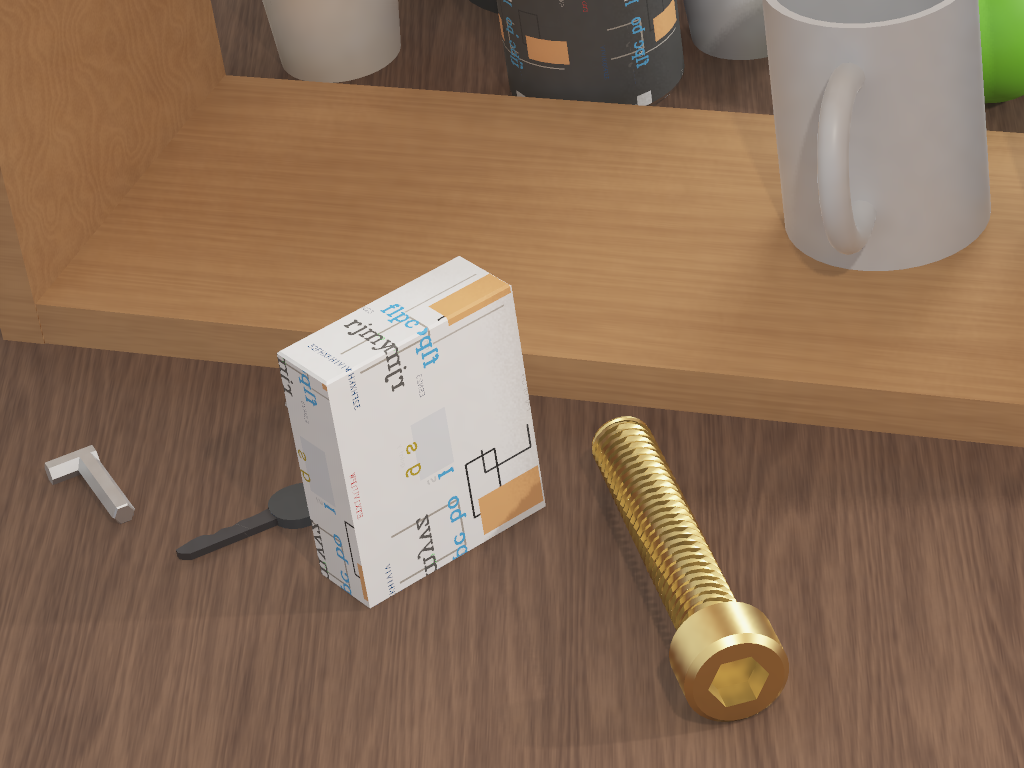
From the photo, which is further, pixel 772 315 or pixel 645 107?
pixel 645 107

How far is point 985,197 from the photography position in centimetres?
113.9

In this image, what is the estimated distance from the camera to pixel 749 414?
1098mm

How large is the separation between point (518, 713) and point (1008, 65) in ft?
1.129

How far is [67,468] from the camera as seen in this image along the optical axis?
111.7 centimetres

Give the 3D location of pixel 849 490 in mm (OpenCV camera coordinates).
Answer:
(104, 33, 1060)

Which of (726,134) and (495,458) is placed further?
(726,134)

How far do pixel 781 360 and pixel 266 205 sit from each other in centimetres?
21.9

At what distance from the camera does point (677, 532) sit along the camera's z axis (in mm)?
1013

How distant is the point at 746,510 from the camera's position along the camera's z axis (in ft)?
3.472

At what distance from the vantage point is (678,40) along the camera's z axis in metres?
1.270

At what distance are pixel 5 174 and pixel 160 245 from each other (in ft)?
0.235

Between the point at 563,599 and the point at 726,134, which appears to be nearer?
the point at 563,599

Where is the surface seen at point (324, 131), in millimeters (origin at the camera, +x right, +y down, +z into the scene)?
(-69, -92, 1255)

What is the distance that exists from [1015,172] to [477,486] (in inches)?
9.49

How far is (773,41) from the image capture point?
1107 mm

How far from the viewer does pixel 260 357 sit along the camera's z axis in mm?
1159
